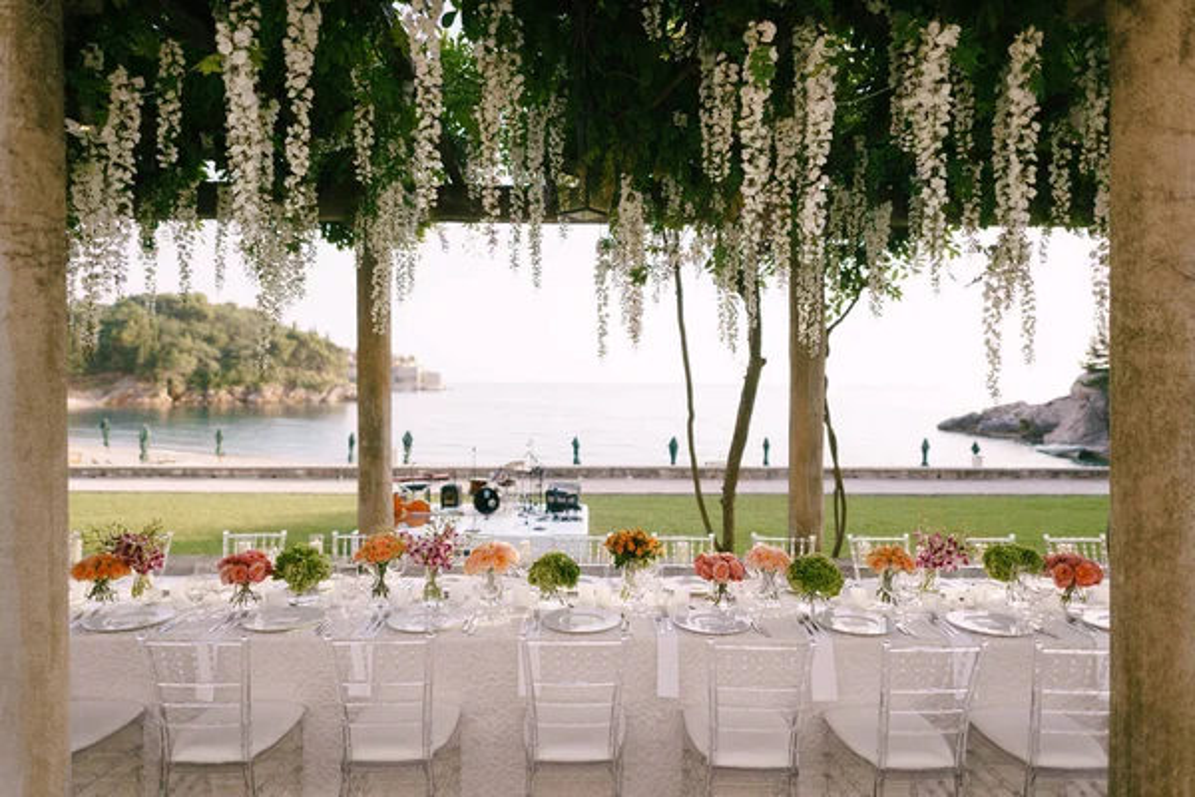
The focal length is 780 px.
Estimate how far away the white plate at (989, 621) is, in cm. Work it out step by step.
Edges: (945, 619), (1032, 627)
Actual span ≈ 39.3 cm
Apparent span = √((1032 − 945)² + (627 − 619)²) = 87 px
Depth = focal length × actual span ÷ apparent span = 780 × 39.3 ÷ 87 = 352.3 cm
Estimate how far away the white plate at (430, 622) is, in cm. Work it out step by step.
Edges: (386, 620), (465, 620)
Actual span ≈ 35.2 cm
Apparent span = 465 − 386 = 79 px
Depth = focal length × actual span ÷ apparent span = 780 × 35.2 ÷ 79 = 347.5 cm
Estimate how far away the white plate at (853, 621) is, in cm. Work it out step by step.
Edges: (816, 618), (889, 625)
Actual span ≈ 32.8 cm
Apparent span = √((889 − 816)² + (625 − 618)²) = 73 px
Depth = focal length × actual span ÷ apparent span = 780 × 32.8 ÷ 73 = 350.5 cm
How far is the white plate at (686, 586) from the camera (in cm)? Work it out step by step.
Edges: (663, 584), (710, 588)
Actual span ≈ 24.5 cm
Apparent span = √((710 − 663)² + (588 − 584)²) = 47 px
Depth = focal length × actual span ÷ apparent span = 780 × 24.5 ÷ 47 = 406.6 cm
